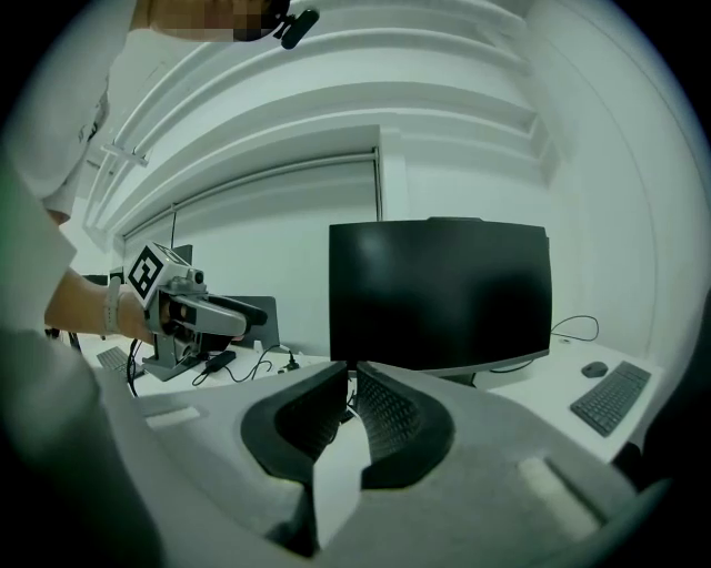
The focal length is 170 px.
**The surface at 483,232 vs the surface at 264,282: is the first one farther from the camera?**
no

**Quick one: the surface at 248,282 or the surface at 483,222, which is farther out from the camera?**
the surface at 248,282

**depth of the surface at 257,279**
0.92 metres

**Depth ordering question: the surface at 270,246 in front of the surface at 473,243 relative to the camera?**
no

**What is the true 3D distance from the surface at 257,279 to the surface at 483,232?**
1.06 metres

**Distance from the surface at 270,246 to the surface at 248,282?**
0.26 metres

